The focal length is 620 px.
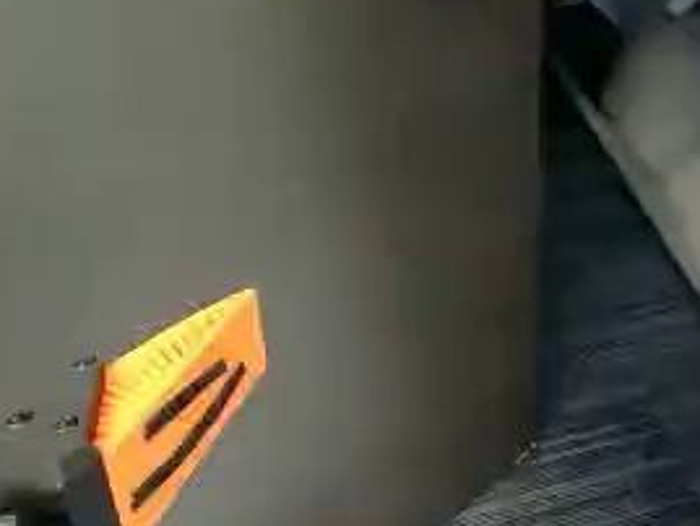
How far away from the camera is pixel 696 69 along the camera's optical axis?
1129 mm

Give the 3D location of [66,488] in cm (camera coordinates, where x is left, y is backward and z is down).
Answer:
(4.6, -12.7, 3.7)

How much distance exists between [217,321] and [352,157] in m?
0.381

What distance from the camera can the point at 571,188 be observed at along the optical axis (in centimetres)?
153.4

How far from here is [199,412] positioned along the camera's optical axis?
0.548 ft

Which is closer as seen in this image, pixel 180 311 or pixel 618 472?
pixel 180 311

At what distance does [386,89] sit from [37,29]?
0.244 metres

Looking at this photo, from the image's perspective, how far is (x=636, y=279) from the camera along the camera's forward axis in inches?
50.91

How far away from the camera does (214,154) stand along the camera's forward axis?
0.474 meters

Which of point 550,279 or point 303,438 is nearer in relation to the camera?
point 303,438

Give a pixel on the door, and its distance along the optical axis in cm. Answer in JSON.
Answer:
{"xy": [35, 29], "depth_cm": 37.4}

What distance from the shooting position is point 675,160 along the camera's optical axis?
1273mm

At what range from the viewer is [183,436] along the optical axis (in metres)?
0.160

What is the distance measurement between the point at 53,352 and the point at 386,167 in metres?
0.278

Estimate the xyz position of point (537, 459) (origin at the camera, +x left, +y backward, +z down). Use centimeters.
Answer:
(-31.9, -107.4, 33.2)

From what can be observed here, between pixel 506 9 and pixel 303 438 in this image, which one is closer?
pixel 506 9

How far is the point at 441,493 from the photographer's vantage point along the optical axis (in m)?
0.968

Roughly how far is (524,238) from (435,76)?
29.2cm
